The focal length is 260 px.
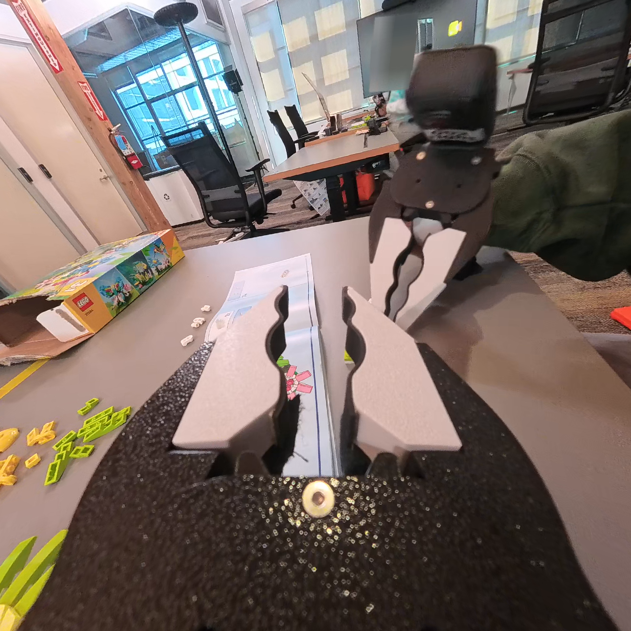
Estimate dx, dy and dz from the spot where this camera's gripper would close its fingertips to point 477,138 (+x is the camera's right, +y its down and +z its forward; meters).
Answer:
(0.110, -0.106, 0.028)

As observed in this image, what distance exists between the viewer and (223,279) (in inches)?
16.84

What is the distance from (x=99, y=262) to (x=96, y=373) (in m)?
0.244

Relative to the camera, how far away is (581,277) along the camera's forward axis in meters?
0.274

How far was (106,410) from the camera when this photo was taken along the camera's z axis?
0.796ft

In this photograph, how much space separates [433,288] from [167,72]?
6.426m

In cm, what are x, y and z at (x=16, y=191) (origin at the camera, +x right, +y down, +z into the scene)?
(-343.3, -143.0, 304.4)

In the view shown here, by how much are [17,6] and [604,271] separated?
4.131 m

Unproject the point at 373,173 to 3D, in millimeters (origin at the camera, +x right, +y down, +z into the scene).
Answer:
(603, -1473, 2750)

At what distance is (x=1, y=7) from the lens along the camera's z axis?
3001 millimetres

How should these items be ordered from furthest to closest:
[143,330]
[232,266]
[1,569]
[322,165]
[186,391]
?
[322,165]
[232,266]
[143,330]
[1,569]
[186,391]

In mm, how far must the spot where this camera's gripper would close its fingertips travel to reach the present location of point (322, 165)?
1502

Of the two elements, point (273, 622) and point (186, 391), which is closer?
point (273, 622)

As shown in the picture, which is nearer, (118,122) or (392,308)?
(392,308)

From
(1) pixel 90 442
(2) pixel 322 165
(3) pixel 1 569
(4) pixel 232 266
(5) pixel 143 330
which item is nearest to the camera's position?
(3) pixel 1 569

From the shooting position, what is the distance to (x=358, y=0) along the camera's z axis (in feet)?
15.754

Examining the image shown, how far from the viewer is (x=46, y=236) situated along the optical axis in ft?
10.734

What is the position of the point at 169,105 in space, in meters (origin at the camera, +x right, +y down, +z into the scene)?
(-2.592, -3.734, 4.696)

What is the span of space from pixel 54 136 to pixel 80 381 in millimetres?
5054

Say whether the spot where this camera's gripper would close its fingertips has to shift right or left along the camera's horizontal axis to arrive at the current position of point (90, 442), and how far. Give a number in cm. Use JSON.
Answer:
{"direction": "left", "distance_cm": 18.9}

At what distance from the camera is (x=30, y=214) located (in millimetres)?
3133

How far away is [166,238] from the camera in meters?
0.532

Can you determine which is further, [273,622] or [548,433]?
[548,433]

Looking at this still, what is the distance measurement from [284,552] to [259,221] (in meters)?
2.437

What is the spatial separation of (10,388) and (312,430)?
0.394 meters

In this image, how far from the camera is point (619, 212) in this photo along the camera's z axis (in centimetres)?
22.2

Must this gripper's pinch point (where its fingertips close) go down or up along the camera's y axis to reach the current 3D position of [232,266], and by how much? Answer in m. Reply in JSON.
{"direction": "up", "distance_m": 0.071}
